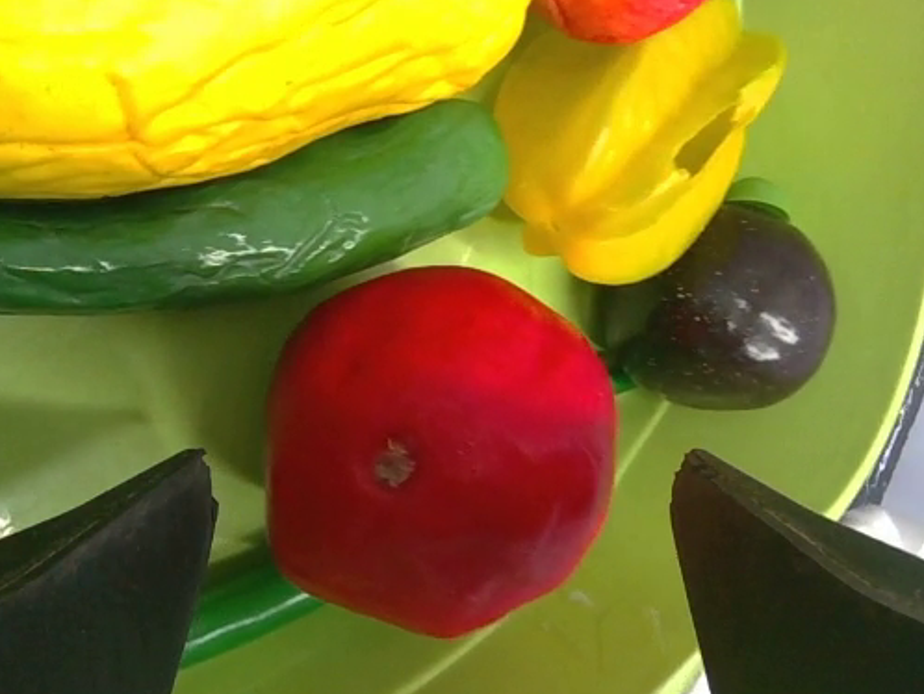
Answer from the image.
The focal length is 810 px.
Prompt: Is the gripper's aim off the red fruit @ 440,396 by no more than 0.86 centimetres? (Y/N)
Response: N

